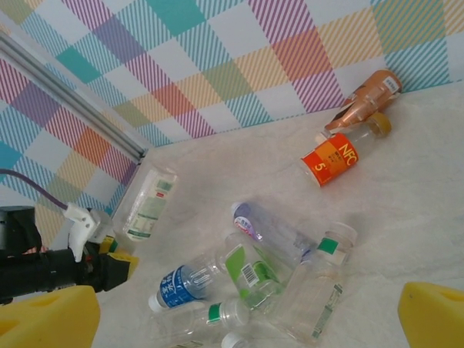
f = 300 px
> Tell me if the red-and-gold labelled bottle at (341, 152) is further right than the fingers. (Y/N)
Y
> How much more forward travel do the fingers need to be level with the red-and-gold labelled bottle at (341, 152)?
about 38.2 cm
